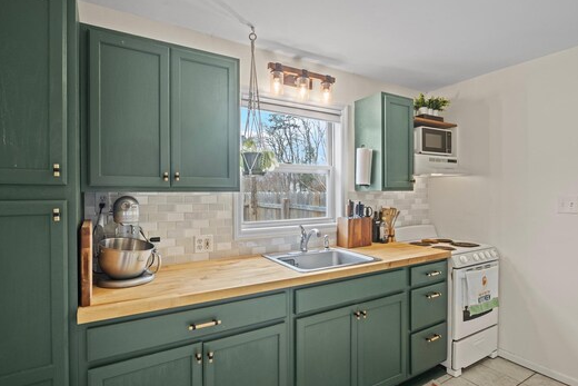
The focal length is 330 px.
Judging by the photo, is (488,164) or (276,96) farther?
(488,164)

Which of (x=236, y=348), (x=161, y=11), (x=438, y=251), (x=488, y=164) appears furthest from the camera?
(x=488, y=164)

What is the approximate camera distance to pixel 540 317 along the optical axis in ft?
8.76

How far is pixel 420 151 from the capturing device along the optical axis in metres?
3.05

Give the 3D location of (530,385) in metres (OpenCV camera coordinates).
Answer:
(1.82, 1.45, 2.50)

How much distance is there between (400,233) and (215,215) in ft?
5.98

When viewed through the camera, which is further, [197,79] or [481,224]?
[481,224]

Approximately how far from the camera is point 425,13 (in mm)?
1976

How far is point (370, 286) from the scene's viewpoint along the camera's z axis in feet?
7.13

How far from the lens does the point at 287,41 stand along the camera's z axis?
2.37 m

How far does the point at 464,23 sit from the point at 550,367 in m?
2.68

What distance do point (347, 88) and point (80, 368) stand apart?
2702mm

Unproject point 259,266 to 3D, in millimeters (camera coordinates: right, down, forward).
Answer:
(-186, 464, 2116)

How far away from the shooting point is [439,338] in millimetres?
2571

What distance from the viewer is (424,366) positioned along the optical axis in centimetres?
248

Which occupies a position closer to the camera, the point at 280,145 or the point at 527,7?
the point at 527,7

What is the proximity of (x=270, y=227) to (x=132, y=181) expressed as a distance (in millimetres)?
1159

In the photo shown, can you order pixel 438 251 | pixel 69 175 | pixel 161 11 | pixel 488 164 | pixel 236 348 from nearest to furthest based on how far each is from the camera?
pixel 69 175, pixel 236 348, pixel 161 11, pixel 438 251, pixel 488 164

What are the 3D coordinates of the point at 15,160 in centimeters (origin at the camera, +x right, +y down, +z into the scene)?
(-102, -12, 124)

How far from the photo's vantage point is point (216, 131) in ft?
6.39

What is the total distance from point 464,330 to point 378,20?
2405 millimetres

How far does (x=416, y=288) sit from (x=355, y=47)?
1841mm

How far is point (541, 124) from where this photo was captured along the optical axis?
2631 mm
